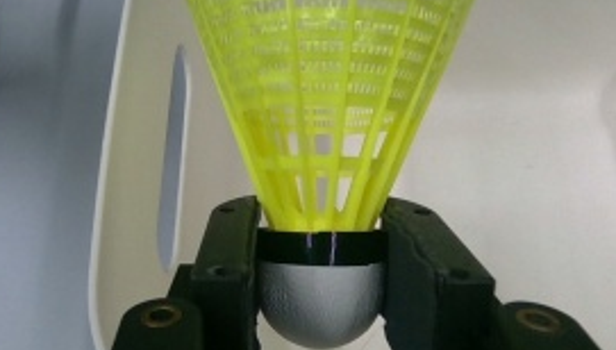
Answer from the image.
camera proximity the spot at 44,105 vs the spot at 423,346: the spot at 423,346
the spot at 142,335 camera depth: 62 millimeters
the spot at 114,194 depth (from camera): 118 millimeters
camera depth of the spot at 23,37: 310 millimeters
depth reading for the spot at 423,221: 92 millimeters
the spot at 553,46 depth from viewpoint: 266 millimeters
